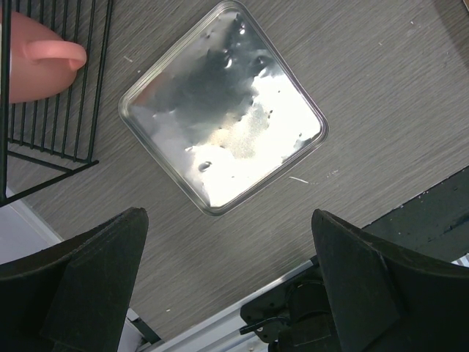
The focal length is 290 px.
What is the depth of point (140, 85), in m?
0.33
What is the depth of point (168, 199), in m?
0.37
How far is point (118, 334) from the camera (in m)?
0.11
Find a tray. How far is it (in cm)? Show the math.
Position in the image: (220, 111)
Edge pixels: (172, 47), (272, 179)
Apparent size = √((272 - 172)² + (179 - 47)²) = 166 px
True size ≈ 18.9 cm
Depth = focal length × true size / apparent size = 290 × 18.9 / 166 = 33.0 cm
